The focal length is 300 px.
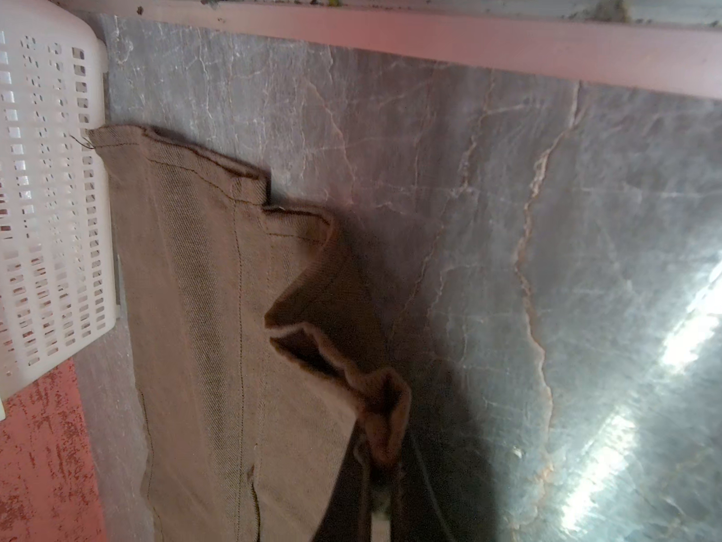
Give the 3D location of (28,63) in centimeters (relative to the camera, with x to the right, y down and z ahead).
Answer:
(-21.9, -12.9, 20.8)

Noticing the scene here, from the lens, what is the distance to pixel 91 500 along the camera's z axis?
0.67 metres

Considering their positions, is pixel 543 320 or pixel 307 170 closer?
pixel 543 320

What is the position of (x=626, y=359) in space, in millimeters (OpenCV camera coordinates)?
(95, 29, 105)

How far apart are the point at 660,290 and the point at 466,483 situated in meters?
0.12

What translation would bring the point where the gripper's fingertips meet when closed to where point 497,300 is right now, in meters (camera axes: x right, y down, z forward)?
(0.054, -0.037, 0.030)

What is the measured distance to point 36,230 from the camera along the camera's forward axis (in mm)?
249

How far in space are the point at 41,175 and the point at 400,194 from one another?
0.28 meters

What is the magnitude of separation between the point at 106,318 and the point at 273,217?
285 millimetres

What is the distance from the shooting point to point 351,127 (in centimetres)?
14.4

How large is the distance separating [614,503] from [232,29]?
300 millimetres

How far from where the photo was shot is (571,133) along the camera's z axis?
99mm

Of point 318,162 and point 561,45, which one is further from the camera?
point 318,162

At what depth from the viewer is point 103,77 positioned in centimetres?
25.3

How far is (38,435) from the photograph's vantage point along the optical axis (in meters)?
0.54

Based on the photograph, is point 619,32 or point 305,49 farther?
point 305,49

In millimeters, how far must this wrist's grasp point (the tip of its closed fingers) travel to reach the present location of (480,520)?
109

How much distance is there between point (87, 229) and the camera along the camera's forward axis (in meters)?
0.28

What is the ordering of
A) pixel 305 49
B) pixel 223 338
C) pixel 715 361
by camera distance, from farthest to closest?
pixel 223 338
pixel 305 49
pixel 715 361

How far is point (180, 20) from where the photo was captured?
0.22 metres

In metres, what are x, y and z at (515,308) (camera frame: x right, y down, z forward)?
(0.063, 0.014, 0.122)

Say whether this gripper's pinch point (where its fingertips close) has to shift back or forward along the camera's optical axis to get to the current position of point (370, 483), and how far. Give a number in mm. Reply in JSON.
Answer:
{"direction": "back", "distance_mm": 25}

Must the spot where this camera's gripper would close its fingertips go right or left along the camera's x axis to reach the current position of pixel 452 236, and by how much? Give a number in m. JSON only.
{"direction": "right", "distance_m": 0.036}

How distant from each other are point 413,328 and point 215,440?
0.22 m

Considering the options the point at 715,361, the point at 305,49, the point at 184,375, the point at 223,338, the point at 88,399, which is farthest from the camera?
the point at 88,399

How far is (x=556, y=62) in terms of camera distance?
10.3cm

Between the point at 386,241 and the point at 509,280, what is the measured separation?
2.25 inches
